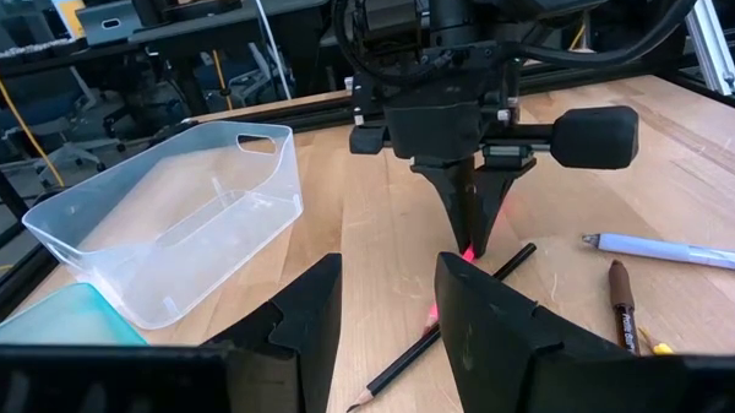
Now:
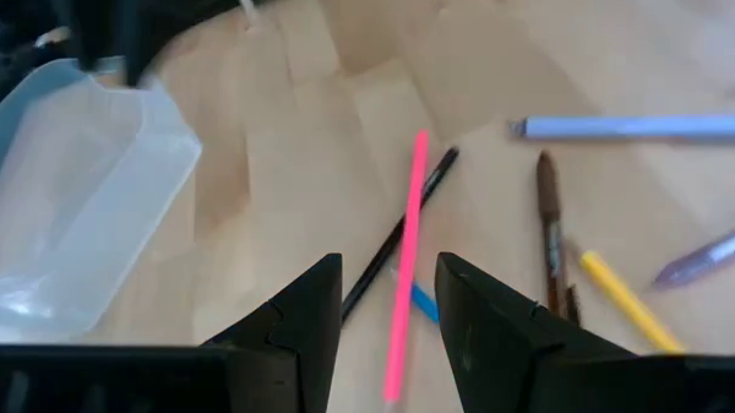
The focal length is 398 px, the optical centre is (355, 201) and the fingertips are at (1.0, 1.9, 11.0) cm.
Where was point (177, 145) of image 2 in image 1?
[288, 199]
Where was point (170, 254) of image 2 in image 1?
[256, 281]
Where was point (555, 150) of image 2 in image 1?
[625, 262]
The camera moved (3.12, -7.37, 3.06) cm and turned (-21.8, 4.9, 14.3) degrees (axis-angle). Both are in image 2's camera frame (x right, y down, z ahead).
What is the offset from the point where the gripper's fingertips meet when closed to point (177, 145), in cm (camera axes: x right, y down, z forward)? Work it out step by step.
Match in image 1: (288, 199)
Lens distortion: small
With the camera's turn undone = (288, 199) rotated by (21.8, -4.9, -14.3) degrees = (228, 63)
Shift in y = 63 - 145 = -82 px
Pixels from centre = 63 - 201 = -138 px
Depth = (focal length × move down - pixels from centre × move ahead) / shift = (398 × (-7.37) - (-138) × 3.06) / (-82) = (-2933.26 - (-422.28)) / (-82) = -2510.98 / (-82) = 30.6 cm
Right of the camera = (x - centre x) × depth / focal length = (177 - 355) × 30.6 / 398 = -13.7 cm
Down from the camera = (y - centre y) × depth / focal length = (145 - 201) × 30.6 / 398 = -4.3 cm
Offset = (right, down, depth) - fingertips = (-13.7, -4.3, 30.6) - (1.0, 1.9, 11.0) = (-14.7, -6.2, 19.6) cm
Would the fingertips close on that exact spot? no
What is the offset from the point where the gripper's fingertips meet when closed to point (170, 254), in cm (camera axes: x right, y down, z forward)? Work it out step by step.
Match in image 1: (256, 281)
Lens distortion: small
With the camera's turn undone = (256, 281) rotated by (21.8, -4.9, -14.3) degrees = (225, 156)
Shift in y = 156 - 254 = -98 px
Pixels from centre = 156 - 201 = -45 px
Depth = (focal length × move down - pixels from centre × move ahead) / shift = (398 × (-7.37) - (-45) × 3.06) / (-98) = (-2933.26 - (-137.7)) / (-98) = -2795.56 / (-98) = 28.5 cm
Right of the camera = (x - centre x) × depth / focal length = (170 - 355) × 28.5 / 398 = -13.2 cm
Down from the camera = (y - centre y) × depth / focal length = (254 - 201) × 28.5 / 398 = 3.8 cm
Offset = (right, down, depth) - fingertips = (-13.2, 3.8, 28.5) - (1.0, 1.9, 11.0) = (-14.2, 1.9, 17.5) cm
Would the fingertips close on that exact spot? no
